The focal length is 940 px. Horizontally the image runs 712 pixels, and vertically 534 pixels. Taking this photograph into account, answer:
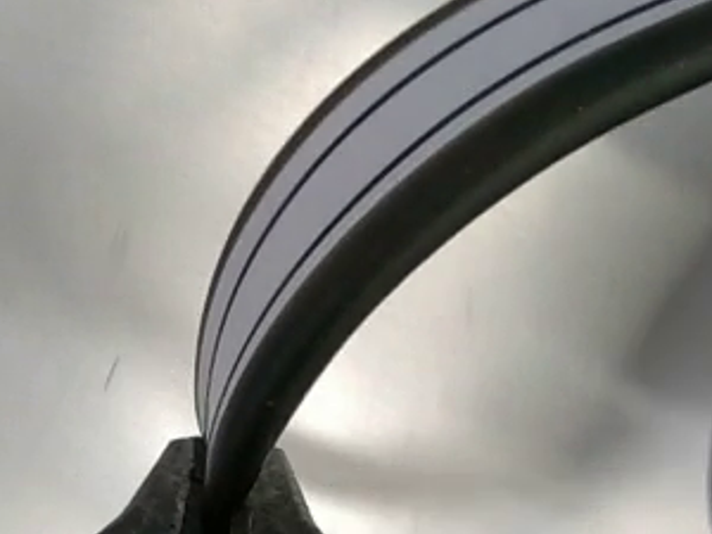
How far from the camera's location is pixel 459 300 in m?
0.23

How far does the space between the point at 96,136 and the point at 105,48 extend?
0.060 feet

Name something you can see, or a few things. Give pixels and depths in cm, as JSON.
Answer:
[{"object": "white striped headband", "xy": [331, 191], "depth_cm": 11.3}]

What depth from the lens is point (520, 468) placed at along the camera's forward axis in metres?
0.24

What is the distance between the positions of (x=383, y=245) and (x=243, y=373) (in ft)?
0.08

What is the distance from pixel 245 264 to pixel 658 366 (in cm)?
15.5

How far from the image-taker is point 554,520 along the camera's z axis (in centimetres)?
24.7

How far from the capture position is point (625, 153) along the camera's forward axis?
0.23m

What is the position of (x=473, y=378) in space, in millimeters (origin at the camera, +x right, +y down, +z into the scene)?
(29, 28, 233)

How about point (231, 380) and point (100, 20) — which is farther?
point (100, 20)

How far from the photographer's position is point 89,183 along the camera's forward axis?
0.665ft

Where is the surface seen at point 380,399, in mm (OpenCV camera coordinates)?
(6, 33, 229)

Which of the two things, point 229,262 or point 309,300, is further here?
point 229,262

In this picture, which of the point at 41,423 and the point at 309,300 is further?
the point at 41,423

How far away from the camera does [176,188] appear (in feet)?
0.68

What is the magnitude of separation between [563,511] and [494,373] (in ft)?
0.15

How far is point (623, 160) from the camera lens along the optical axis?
0.755 ft

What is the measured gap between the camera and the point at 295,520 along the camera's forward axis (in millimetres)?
104
